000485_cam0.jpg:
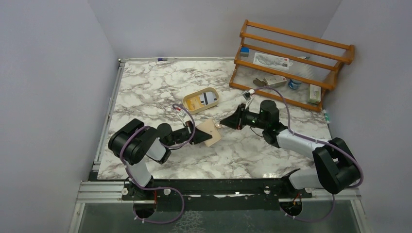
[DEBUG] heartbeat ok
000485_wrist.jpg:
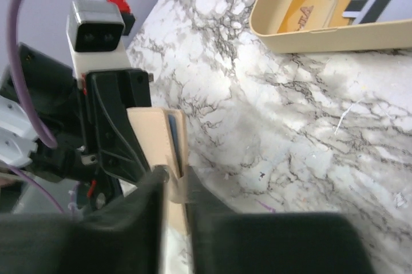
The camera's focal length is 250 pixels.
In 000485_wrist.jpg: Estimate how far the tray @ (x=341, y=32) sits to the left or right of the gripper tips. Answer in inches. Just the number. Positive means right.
5.7

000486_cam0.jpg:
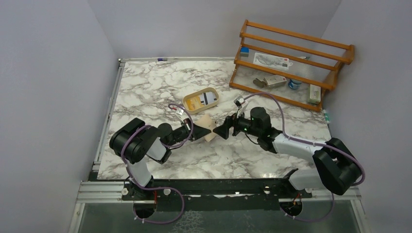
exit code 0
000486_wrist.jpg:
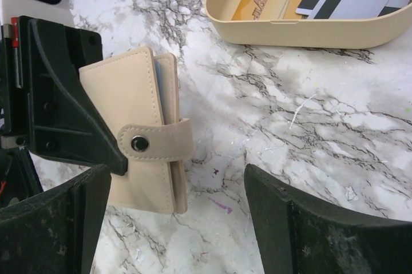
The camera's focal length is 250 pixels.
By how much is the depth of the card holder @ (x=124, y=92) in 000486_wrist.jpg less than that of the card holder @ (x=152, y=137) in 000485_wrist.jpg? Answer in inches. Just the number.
1.6

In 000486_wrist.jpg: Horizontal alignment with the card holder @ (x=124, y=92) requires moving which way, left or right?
left

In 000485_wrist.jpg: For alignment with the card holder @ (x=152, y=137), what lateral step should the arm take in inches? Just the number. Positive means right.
-0.8

